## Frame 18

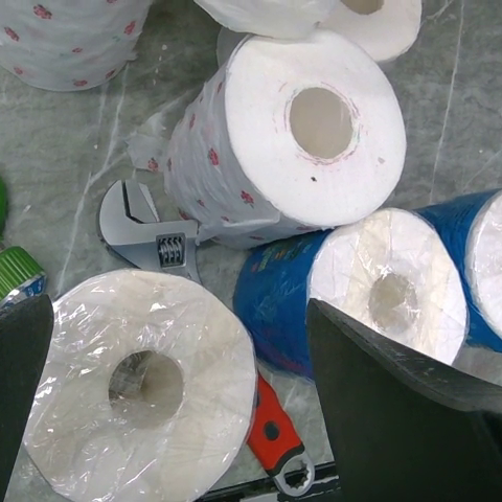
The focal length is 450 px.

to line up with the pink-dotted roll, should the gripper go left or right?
Left

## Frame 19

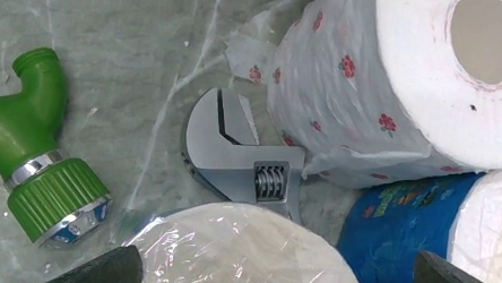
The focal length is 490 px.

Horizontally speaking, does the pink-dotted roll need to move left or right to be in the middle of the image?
Left

